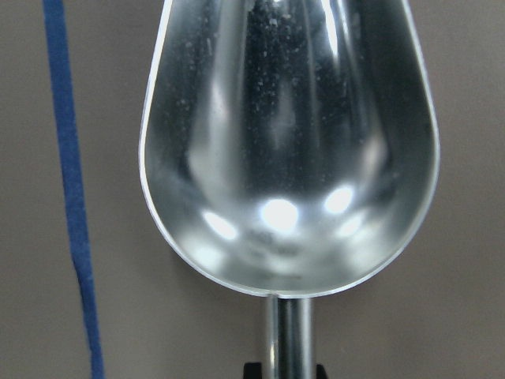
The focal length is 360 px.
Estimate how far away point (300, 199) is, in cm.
15.6
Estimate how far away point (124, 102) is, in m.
0.16
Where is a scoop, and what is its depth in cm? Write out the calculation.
Pixel: (288, 153)
Edge pixels: (143, 189), (433, 189)
Apparent span = 433 - 143 = 290 px
Actual span ≈ 11.7 cm
Depth = focal length × actual span / apparent span = 360 × 11.7 / 290 = 14.5 cm
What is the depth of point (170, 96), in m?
0.15
